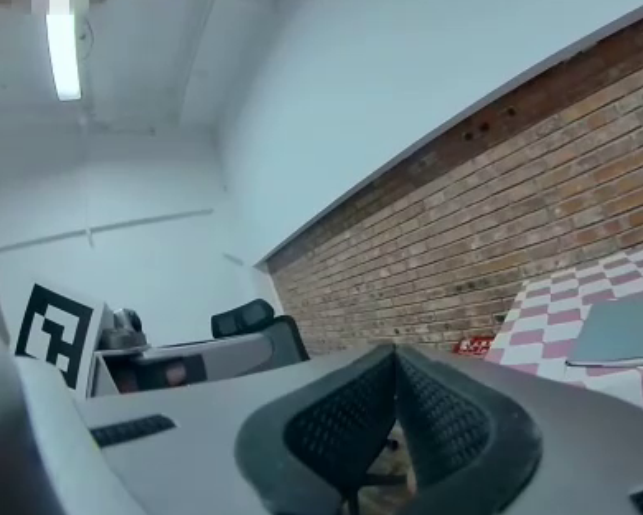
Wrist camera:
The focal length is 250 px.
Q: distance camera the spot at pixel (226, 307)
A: The depth is 2500 millimeters.
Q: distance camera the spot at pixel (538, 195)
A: The depth is 626 millimeters.
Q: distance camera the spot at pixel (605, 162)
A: The depth is 409 millimeters.
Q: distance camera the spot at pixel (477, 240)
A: The depth is 867 millimeters.
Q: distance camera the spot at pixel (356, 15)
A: The depth is 880 millimeters.
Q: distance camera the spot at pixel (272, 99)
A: The depth is 1621 millimeters.
